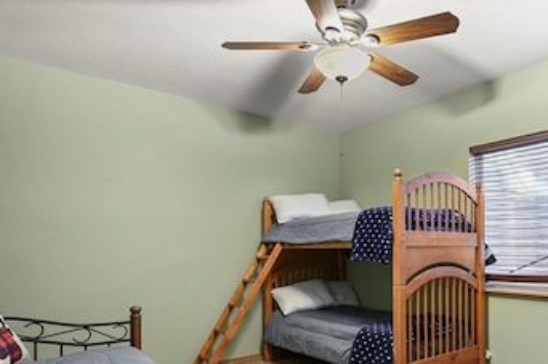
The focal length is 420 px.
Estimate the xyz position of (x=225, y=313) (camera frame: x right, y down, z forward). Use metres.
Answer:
(-0.38, 1.11, 3.51)

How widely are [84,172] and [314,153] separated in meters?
2.03

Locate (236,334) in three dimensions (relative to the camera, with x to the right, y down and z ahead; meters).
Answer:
(-0.31, 1.36, 3.68)

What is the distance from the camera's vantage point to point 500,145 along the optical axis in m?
2.91

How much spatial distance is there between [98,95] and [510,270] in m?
3.25

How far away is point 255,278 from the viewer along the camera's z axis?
12.4 feet

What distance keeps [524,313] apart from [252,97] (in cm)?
263

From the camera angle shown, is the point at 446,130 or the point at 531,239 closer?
the point at 531,239

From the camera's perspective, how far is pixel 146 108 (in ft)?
11.7

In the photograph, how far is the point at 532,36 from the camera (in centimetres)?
236

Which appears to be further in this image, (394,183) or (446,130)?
(446,130)

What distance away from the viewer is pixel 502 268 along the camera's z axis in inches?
111

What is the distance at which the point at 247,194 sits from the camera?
3922 millimetres

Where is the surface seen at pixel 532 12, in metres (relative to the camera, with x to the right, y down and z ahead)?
(1.37, -0.89, 2.14)

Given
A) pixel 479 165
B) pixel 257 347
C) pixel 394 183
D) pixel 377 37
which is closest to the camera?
pixel 377 37

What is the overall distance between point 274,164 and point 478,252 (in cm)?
204

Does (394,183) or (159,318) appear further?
(159,318)

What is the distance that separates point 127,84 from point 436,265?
2619 mm

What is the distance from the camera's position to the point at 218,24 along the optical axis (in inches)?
99.5

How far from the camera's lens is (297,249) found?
12.7 ft

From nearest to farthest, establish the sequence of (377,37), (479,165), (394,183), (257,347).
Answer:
(377,37), (394,183), (479,165), (257,347)

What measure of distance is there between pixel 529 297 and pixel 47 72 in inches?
142

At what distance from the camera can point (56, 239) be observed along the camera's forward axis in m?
3.19
